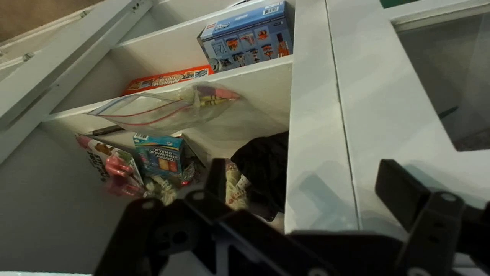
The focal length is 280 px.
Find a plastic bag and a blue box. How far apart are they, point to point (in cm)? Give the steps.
Plastic bag: at (150, 114), depth ≈ 36.3 cm
Blue box: at (244, 40), depth ≈ 61.2 cm
Difference across the image ≈ 21.7 cm
Depth difference = 61.2 − 36.3 = 24.9 cm
Distance = √(difference across the image² + depth difference²) = √(21.7² + 24.9²) = 33.0 cm
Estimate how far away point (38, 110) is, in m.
0.539
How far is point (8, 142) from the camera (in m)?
0.483
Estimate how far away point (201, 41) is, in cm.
62.6
